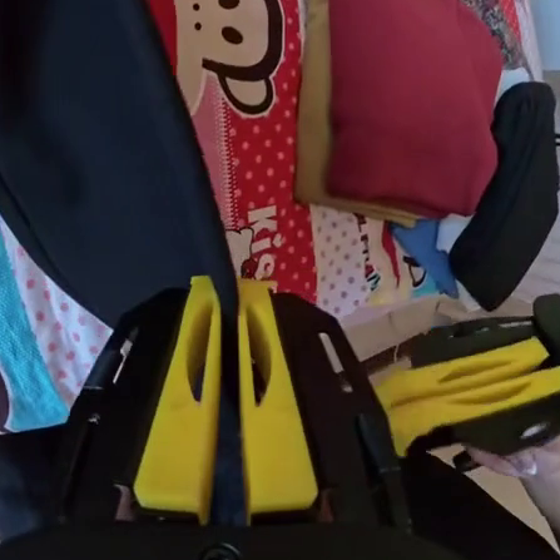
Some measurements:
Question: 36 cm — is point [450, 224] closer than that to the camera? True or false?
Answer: false

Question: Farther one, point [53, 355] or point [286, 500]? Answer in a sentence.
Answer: Between point [53, 355] and point [286, 500], the greater distance from the camera belongs to point [53, 355].

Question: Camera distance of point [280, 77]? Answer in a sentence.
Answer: Point [280, 77] has a depth from the camera of 31.8 cm.

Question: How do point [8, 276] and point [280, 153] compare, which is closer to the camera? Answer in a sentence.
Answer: Between point [280, 153] and point [8, 276], the nearer to the camera turns out to be point [8, 276].

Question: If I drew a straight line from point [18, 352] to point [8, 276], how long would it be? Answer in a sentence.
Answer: The estimated distance from point [8, 276] to point [18, 352] is 6.4 cm.

